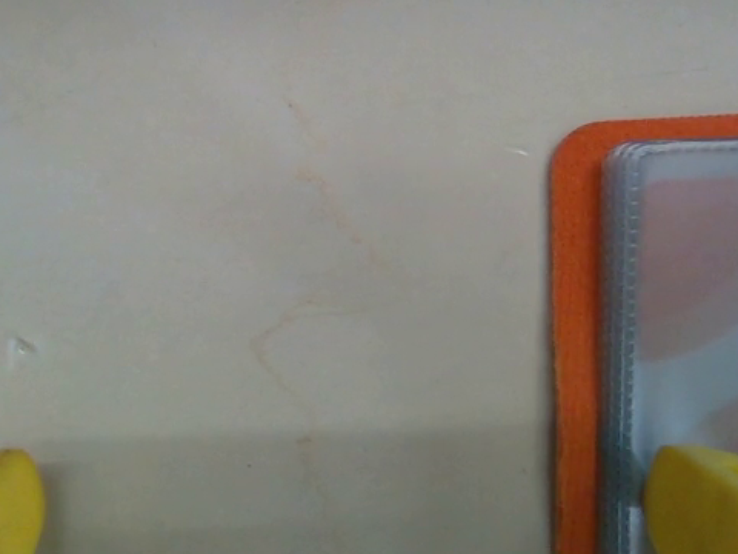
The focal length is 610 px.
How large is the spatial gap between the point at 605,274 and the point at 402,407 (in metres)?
0.04

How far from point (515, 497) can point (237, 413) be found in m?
0.05

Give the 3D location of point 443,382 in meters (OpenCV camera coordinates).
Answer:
(0.012, 0.017, 0.102)

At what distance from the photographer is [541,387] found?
0.10m

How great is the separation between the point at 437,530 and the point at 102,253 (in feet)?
0.24

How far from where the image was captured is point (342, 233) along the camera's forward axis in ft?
0.32

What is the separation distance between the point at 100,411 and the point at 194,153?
0.05 meters

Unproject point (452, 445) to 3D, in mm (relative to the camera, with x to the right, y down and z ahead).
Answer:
(14, 28, 103)

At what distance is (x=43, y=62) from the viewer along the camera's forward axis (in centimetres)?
9.3

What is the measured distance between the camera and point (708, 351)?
104mm

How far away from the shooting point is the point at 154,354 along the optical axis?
0.324ft

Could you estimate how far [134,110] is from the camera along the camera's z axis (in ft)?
0.31

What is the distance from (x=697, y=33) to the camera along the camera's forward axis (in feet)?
0.33

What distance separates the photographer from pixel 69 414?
99 mm

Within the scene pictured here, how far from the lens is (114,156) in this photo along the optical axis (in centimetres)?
9.5

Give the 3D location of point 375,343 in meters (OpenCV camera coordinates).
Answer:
(0.001, 0.011, 0.101)

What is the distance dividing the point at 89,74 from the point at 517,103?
69mm

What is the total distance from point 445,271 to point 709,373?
4.8 cm
